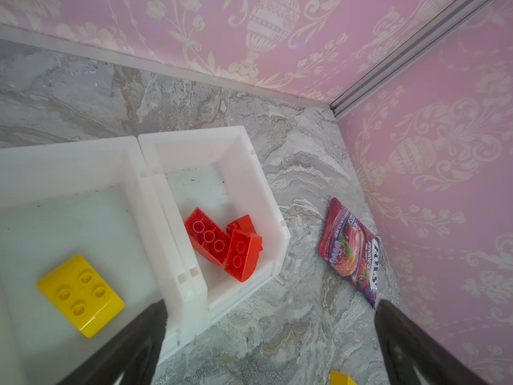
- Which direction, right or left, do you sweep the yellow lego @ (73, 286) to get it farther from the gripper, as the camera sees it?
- left
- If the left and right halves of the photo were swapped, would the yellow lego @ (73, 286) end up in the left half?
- no
